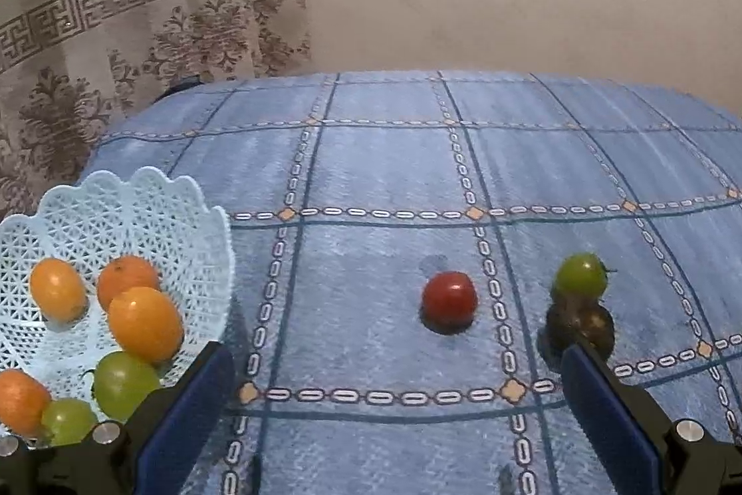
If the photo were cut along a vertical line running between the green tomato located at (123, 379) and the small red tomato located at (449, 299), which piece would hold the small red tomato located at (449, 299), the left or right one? right
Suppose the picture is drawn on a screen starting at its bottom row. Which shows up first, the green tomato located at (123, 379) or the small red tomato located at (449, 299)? the green tomato
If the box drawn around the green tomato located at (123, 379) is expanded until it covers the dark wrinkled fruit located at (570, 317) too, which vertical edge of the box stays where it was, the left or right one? left
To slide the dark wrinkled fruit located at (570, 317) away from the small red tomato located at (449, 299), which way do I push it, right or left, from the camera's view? right
